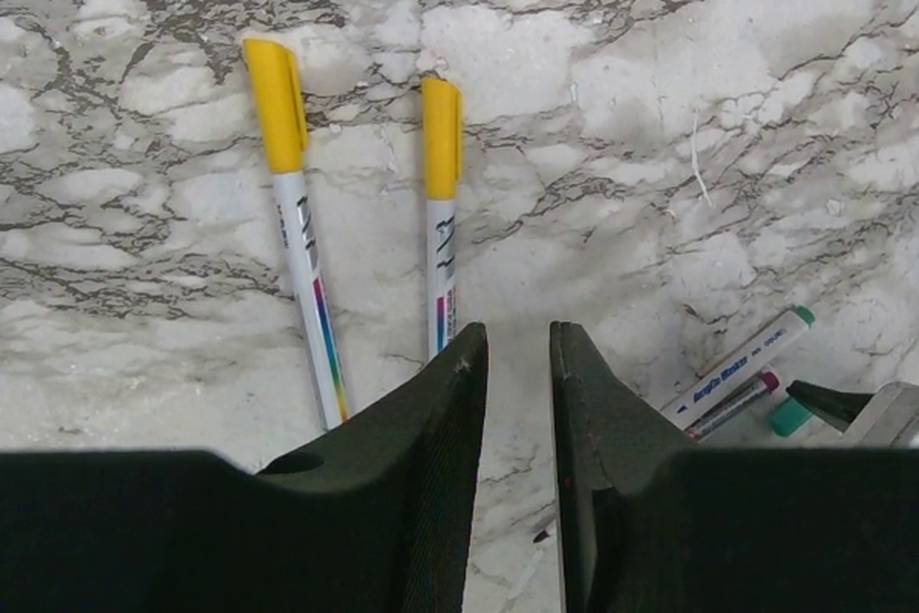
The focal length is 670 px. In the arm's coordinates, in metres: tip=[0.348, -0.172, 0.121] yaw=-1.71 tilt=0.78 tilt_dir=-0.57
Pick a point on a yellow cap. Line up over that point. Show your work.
Yellow cap: pixel (271, 65)
Where the gripper would land: (418, 253)
Offset right in the picture: about -0.047 m
Offset up in the picture: about 0.065 m
Picture right, in the arm's axes = (cos(yaw), sin(yaw)) = (cos(-1.71), sin(-1.71)) = (-0.139, -0.990)
Picture up, in the arm's axes = (-sin(yaw), cos(yaw)) = (0.990, -0.139)
Move = offset right * picture right + offset up * picture up = -0.047 * (-0.139, -0.990) + 0.065 * (0.990, -0.139) = (0.071, 0.037) m
Target = tip + move = (0.348, -0.172) + (0.071, 0.037) = (0.419, -0.135) m
Length of the move = sqrt(0.071^2 + 0.037^2) = 0.080 m
Already lined up (within 0.02 m)? 0.080 >= 0.02, so no
